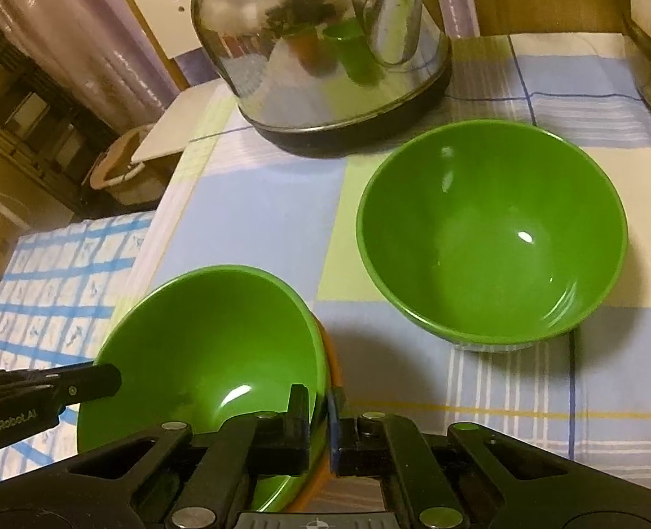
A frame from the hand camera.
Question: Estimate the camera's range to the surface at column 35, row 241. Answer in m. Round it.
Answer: Approximately 1.17 m.

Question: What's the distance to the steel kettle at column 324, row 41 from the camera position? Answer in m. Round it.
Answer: Approximately 0.29 m.

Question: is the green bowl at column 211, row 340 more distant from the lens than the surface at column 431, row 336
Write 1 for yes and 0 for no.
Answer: 0

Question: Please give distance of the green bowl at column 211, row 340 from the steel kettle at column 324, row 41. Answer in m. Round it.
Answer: Approximately 0.23 m.

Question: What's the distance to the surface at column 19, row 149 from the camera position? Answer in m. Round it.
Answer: Approximately 1.50 m.

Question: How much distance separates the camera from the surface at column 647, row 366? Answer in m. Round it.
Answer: Approximately 0.20 m.

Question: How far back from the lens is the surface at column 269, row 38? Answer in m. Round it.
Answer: Approximately 0.30 m.

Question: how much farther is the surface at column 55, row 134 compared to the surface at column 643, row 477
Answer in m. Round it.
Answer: Approximately 1.54 m.

